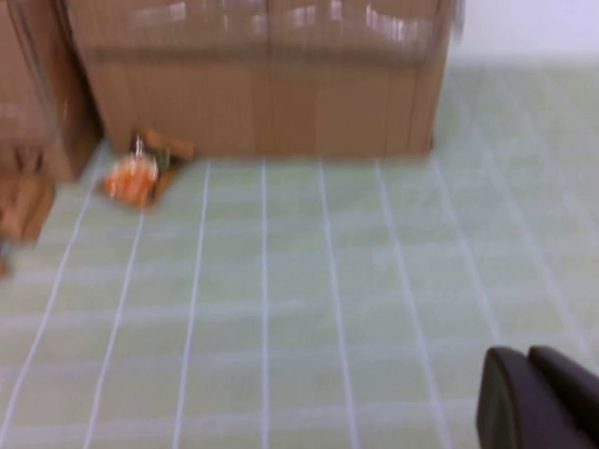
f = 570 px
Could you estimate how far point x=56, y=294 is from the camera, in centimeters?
39.7cm

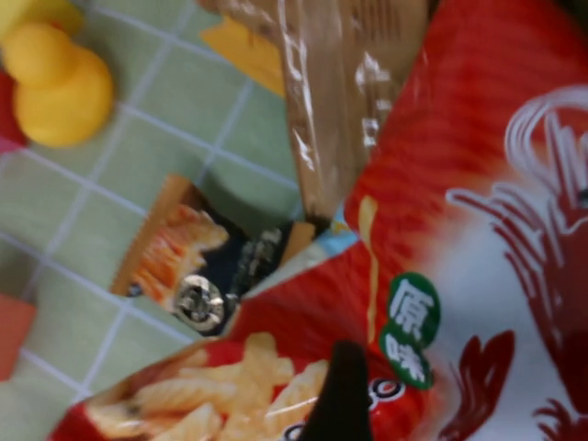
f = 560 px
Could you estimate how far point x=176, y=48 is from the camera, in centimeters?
28.2cm

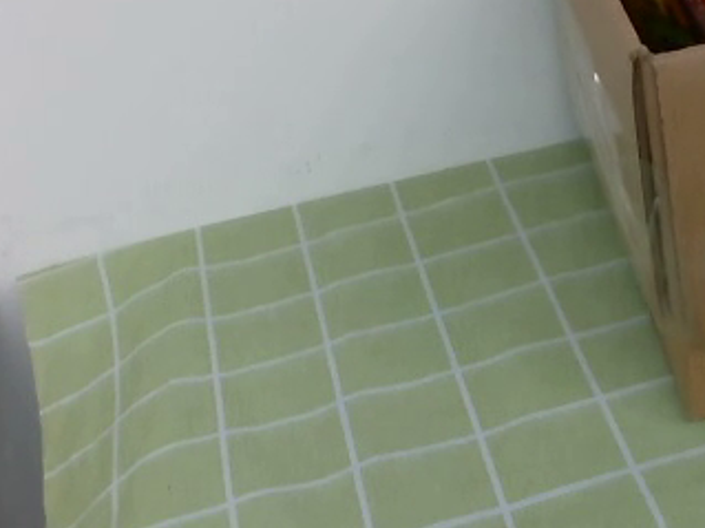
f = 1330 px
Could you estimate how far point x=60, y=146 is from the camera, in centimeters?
68.4cm

